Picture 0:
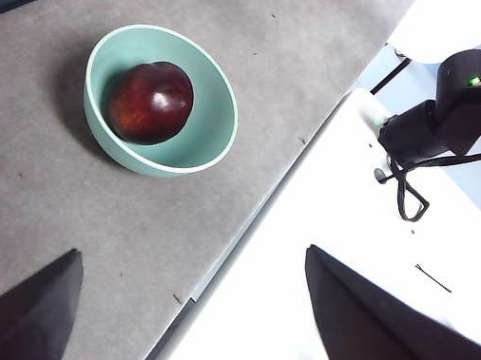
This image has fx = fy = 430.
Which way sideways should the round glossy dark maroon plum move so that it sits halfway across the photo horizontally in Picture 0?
Right.
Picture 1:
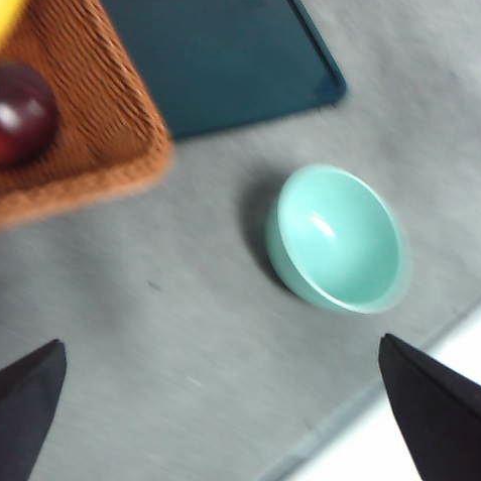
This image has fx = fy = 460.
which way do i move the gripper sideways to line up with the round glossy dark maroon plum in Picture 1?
Left.
